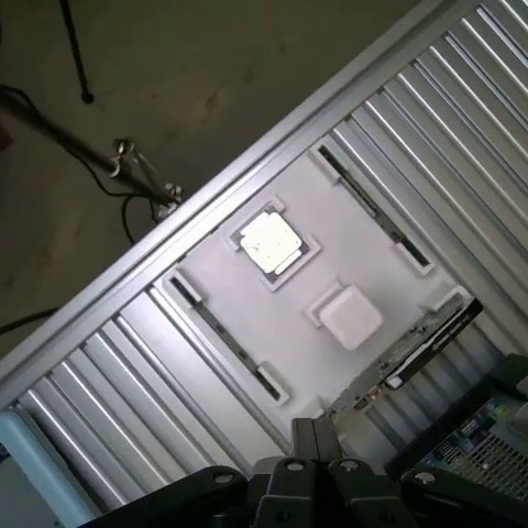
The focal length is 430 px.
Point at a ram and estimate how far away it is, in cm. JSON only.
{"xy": [226, 334], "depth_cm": 37.4}
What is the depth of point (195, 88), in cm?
129.6
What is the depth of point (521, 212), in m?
0.39
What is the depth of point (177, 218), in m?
0.39
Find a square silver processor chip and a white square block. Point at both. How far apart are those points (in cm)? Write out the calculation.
Square silver processor chip: at (273, 242), depth ≈ 37.2 cm
White square block: at (348, 317), depth ≈ 24.0 cm
Gap in the image plane ≈ 6.6 cm
Depth gap = 37.2 - 24.0 = 13.2 cm
Total distance = sqrt(gap in the image plane^2 + depth gap^2) = sqrt(6.6^2 + 13.2^2) = 14.8 cm
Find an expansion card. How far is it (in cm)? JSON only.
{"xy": [425, 341], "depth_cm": 30.8}
